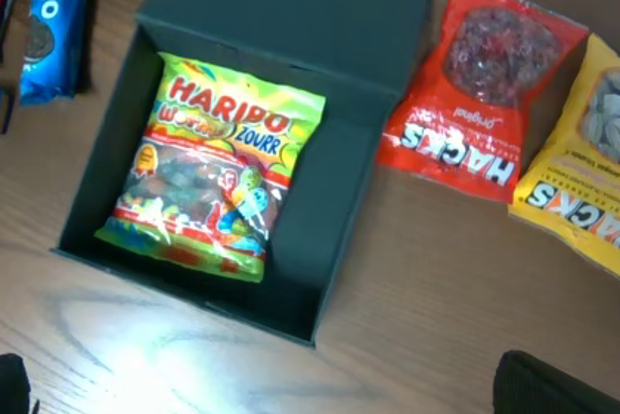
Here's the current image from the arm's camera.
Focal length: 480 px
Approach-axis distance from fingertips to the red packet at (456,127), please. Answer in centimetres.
Roughly 29.8 centimetres.
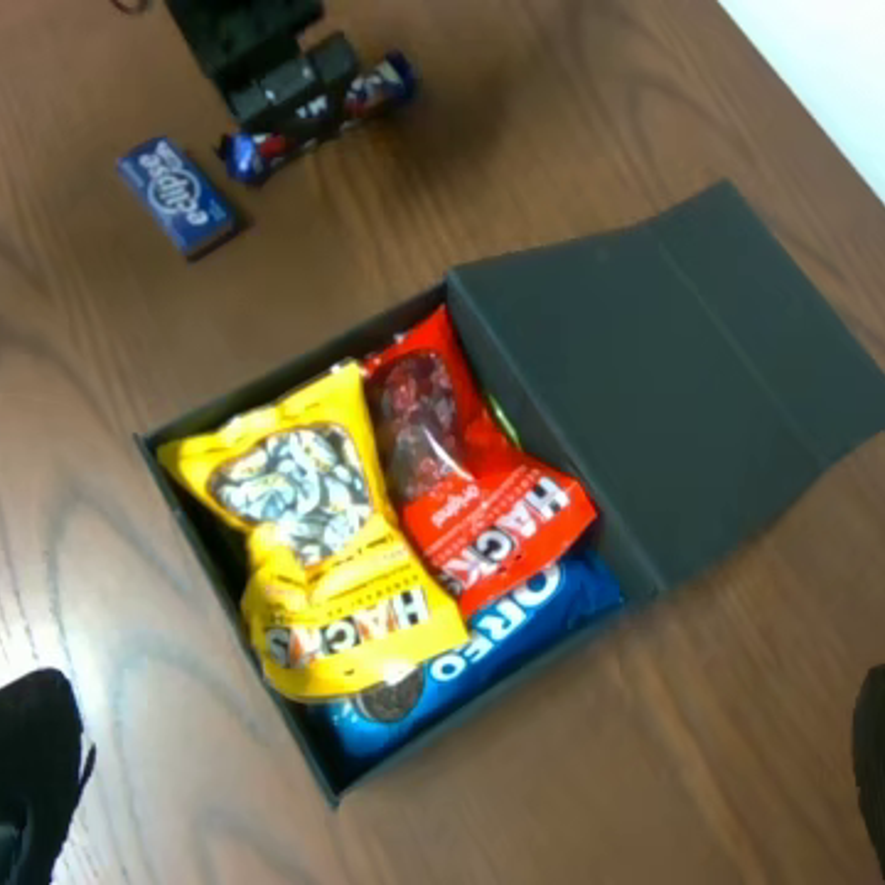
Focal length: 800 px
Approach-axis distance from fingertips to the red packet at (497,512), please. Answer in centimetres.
Roughly 28.1 centimetres.
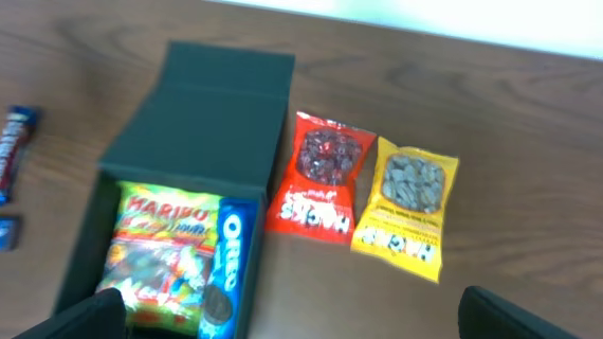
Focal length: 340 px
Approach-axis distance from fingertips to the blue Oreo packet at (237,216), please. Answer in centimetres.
Roughly 28.9 centimetres.
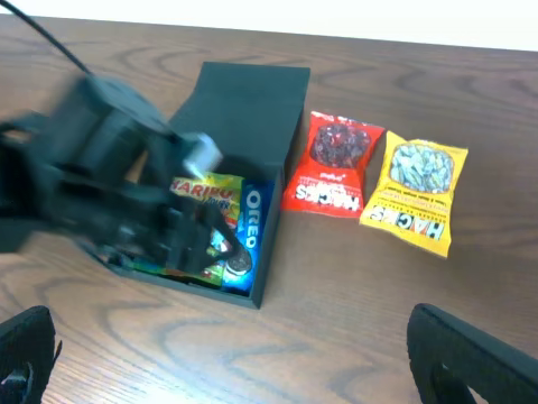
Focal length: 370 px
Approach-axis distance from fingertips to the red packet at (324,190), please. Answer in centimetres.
Roughly 40.6 centimetres.
